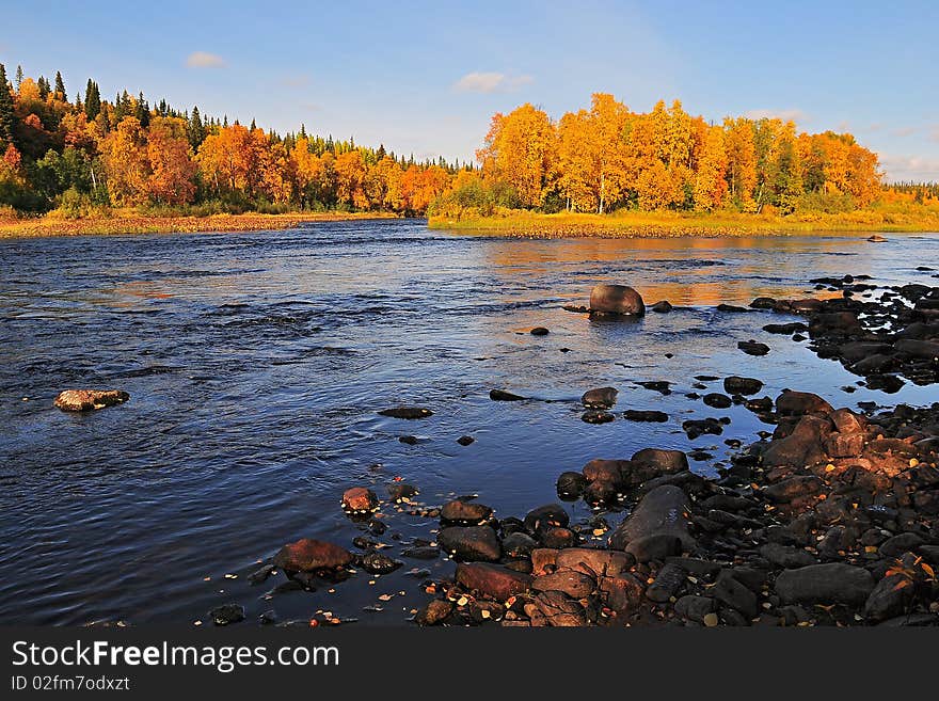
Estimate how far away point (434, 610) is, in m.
6.848
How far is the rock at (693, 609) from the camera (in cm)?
668.0
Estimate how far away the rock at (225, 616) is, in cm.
694.9
